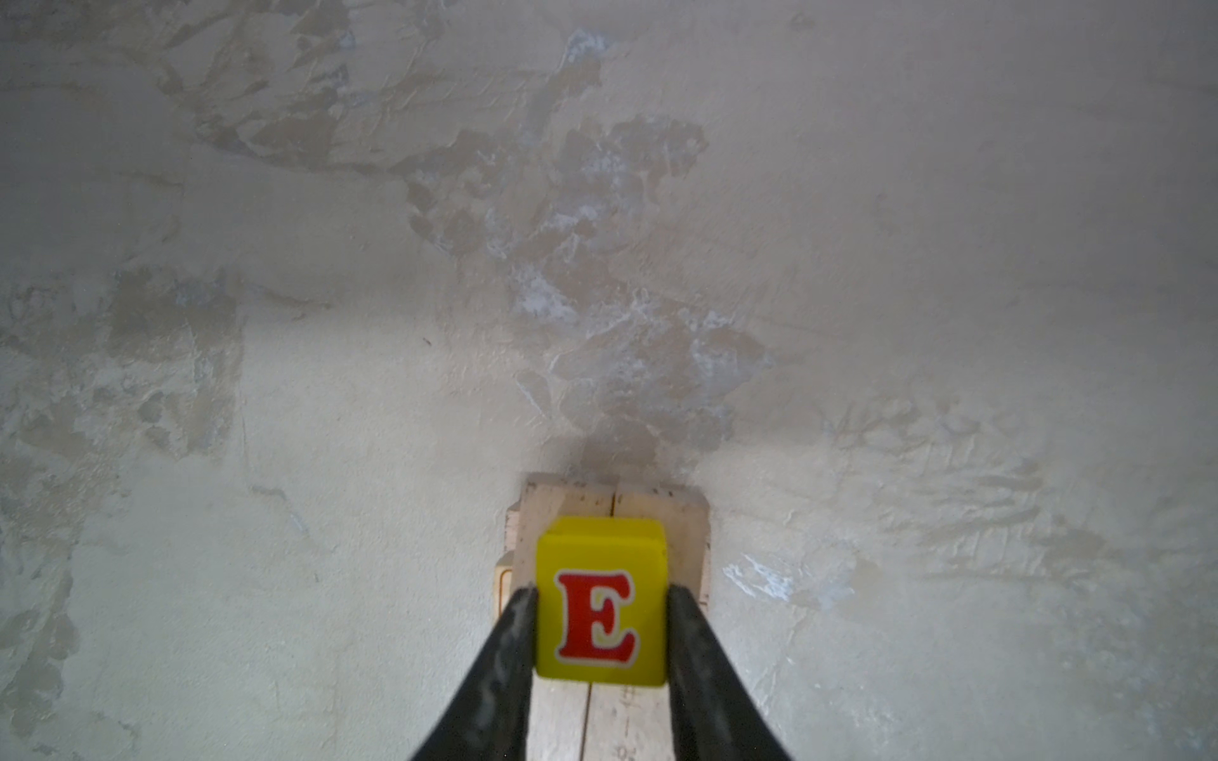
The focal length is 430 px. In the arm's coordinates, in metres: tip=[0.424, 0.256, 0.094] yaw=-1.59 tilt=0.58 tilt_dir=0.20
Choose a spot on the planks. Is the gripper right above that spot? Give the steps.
Planks: pixel (686, 526)
Going straight down, the gripper lands at: (597, 619)
Gap right in the picture ~ 0.021 m
Gap up in the picture ~ 0.015 m
Picture right, in the arm's axes = (cos(yaw), sin(yaw)) = (cos(-1.59), sin(-1.59)) = (-0.019, -1.000)
Picture up, in the arm's axes = (-sin(yaw), cos(yaw)) = (1.000, -0.019)
Move = gap right * picture right + gap up * picture up = 0.021 * (-0.019, -1.000) + 0.015 * (1.000, -0.019) = (0.015, -0.021) m
Target = tip + move = (0.424, 0.256) + (0.015, -0.021) = (0.439, 0.235) m
Length of the move = sqrt(0.015**2 + (-0.021)**2) = 0.026 m
Lined up (within 0.02 m)? 0.026 >= 0.02, so no
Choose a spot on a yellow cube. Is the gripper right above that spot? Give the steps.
Yellow cube: pixel (599, 596)
Going straight down, the gripper lands at: (597, 619)
Gap right in the picture ~ 0.002 m
Gap up in the picture ~ 0.007 m
Picture right, in the arm's axes = (cos(yaw), sin(yaw)) = (cos(-1.59), sin(-1.59)) = (-0.019, -1.000)
Picture up, in the arm's axes = (-sin(yaw), cos(yaw)) = (1.000, -0.019)
Move = gap right * picture right + gap up * picture up = 0.002 * (-0.019, -1.000) + 0.007 * (1.000, -0.019) = (0.007, -0.002) m
Target = tip + move = (0.424, 0.256) + (0.007, -0.002) = (0.431, 0.254) m
Length of the move = sqrt(0.007**2 + (-0.002)**2) = 0.007 m
Lined up (within 0.02 m)? 0.007 < 0.02, so yes
